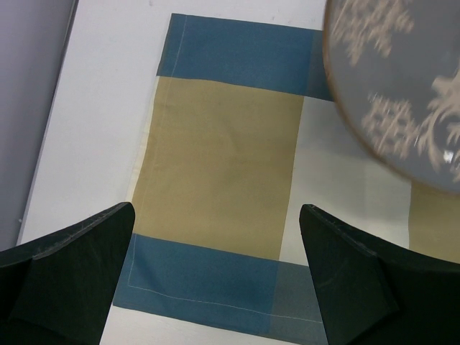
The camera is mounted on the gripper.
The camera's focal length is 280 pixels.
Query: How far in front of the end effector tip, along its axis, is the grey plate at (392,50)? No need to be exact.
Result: 9 cm
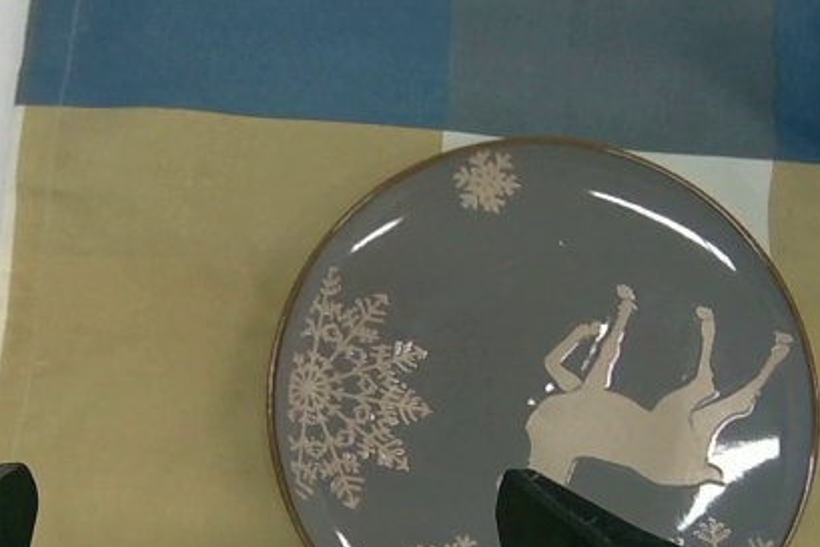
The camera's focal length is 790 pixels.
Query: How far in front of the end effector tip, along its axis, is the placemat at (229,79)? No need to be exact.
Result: 23 cm
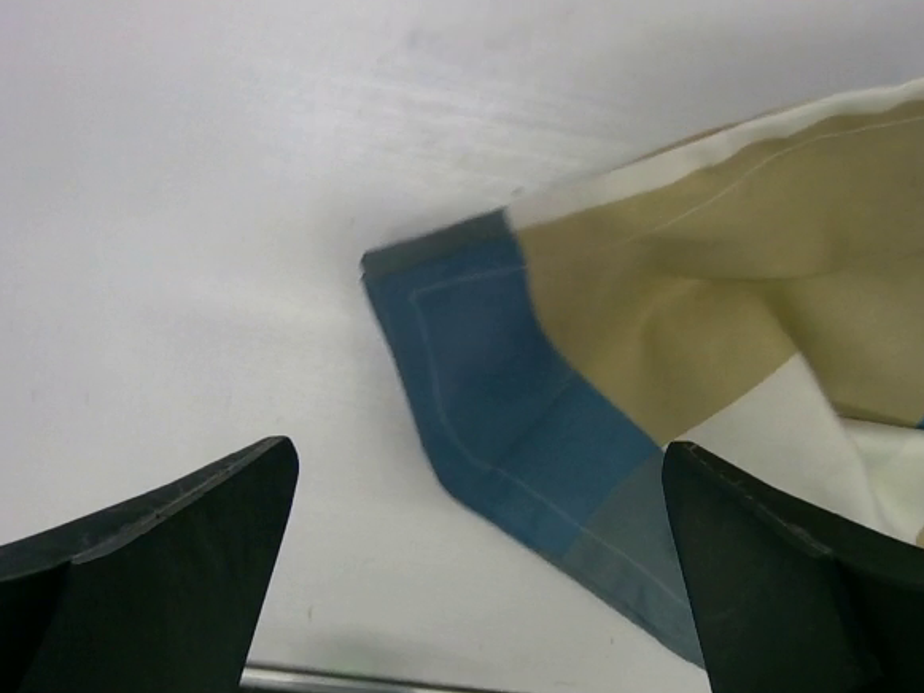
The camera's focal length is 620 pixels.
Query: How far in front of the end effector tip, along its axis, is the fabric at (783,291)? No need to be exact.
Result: 11 cm
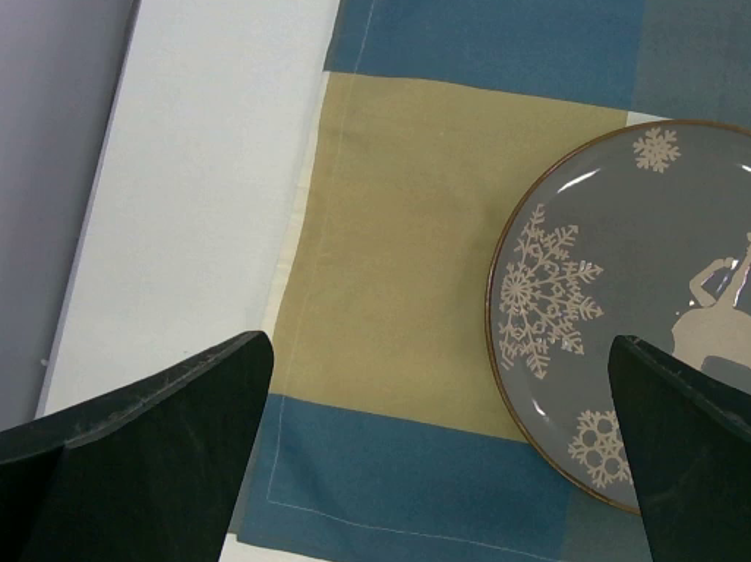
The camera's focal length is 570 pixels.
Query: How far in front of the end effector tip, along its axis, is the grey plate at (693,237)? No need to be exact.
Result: 14 cm
